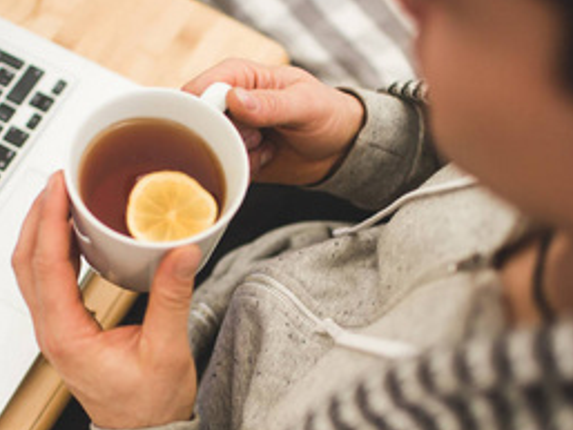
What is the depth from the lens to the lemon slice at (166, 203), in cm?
56.1
